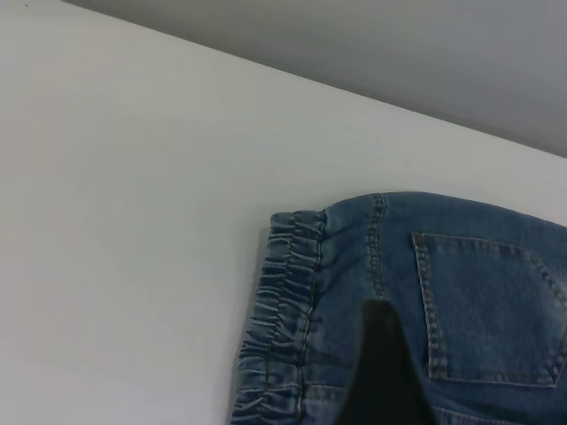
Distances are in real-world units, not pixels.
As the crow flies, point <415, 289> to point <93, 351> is 9.3 inches.
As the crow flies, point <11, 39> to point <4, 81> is 1.8 inches.
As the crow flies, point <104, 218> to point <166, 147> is 3.2 inches.
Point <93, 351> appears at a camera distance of 13.8 inches.
